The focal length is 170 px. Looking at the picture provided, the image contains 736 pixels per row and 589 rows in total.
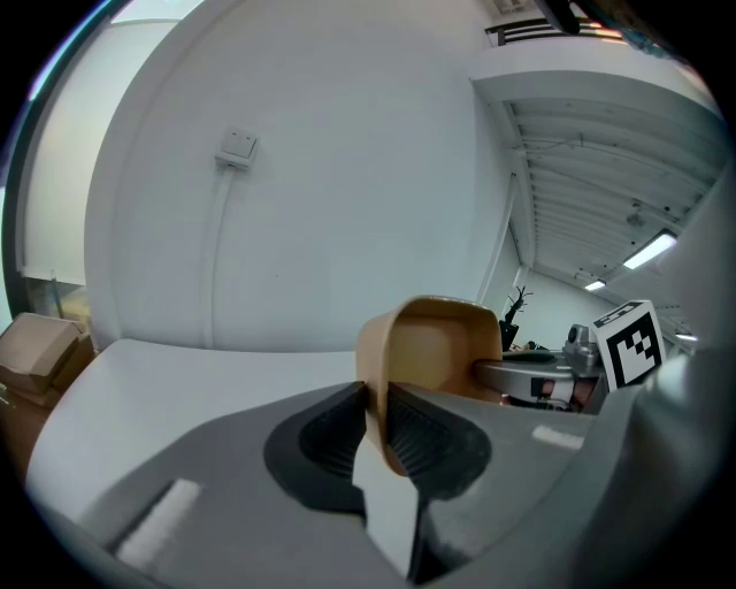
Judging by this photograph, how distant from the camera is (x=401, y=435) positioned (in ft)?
0.256

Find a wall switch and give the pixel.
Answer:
(239, 145)

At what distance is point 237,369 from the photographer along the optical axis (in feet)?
1.096

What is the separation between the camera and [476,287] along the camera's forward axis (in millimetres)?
1426

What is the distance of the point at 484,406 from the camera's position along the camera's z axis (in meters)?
0.061

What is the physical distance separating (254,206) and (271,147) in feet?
0.493

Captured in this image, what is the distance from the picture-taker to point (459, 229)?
0.902m

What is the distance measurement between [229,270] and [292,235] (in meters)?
0.186

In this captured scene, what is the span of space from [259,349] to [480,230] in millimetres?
1450

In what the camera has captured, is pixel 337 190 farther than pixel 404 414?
Yes

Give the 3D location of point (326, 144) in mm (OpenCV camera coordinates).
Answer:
(-119, -409, 369)

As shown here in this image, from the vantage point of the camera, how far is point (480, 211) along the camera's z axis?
39.55 inches

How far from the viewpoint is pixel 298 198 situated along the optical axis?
1.295 ft

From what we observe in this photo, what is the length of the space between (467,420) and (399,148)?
0.722 m

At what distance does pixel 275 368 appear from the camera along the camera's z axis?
1.280ft

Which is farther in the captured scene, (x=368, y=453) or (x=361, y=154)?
(x=361, y=154)

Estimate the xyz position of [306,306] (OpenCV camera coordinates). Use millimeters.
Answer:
(-200, 31, 523)

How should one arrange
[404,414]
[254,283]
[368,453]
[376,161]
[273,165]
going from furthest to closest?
[376,161] > [254,283] > [273,165] > [368,453] > [404,414]
